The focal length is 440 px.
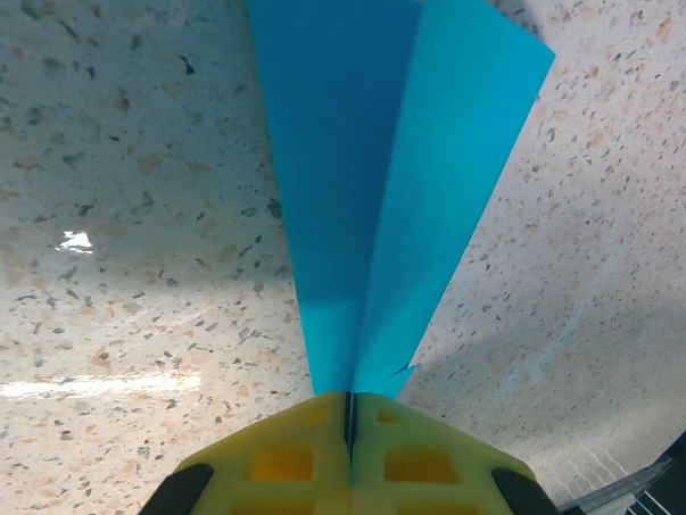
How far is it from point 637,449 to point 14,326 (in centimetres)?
53.3

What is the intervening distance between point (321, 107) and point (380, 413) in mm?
60

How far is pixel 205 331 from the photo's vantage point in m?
0.109

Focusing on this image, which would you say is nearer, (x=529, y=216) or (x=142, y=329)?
(x=142, y=329)

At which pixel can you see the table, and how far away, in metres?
(118, 208), 0.084 metres

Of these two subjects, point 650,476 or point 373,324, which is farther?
point 650,476

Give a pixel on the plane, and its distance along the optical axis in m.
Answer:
(363, 174), 0.102 m

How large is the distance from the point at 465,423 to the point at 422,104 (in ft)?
0.541

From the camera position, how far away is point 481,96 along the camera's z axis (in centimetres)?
10.4

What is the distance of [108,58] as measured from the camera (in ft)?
0.230

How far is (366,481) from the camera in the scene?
0.059 meters

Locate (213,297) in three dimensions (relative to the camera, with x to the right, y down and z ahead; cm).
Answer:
(-3.1, 0.9, 10.5)

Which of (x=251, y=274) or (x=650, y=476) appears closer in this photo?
(x=251, y=274)

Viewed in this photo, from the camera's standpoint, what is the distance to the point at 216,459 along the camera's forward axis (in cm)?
6.4

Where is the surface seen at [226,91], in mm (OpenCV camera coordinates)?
(-21, -31, 81)

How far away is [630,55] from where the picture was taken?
125 millimetres

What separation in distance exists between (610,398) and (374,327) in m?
0.254

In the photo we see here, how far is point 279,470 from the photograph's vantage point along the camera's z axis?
7.2cm

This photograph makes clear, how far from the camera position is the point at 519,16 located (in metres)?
0.101
